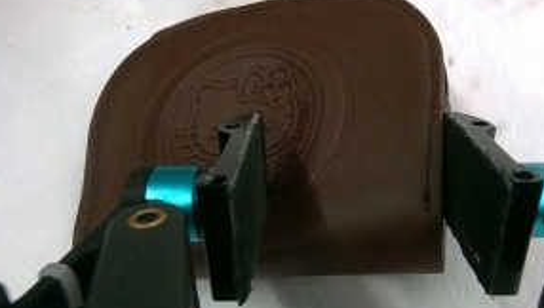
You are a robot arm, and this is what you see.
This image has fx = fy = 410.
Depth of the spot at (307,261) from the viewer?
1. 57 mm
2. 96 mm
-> 2
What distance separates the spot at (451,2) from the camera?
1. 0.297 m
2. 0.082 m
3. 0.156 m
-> 3
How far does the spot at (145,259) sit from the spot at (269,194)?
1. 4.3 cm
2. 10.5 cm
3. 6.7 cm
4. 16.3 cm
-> 1
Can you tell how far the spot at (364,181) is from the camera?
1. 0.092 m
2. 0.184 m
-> 1
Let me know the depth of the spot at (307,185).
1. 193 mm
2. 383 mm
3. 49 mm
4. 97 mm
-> 4
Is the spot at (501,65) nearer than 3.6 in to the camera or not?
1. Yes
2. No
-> 2
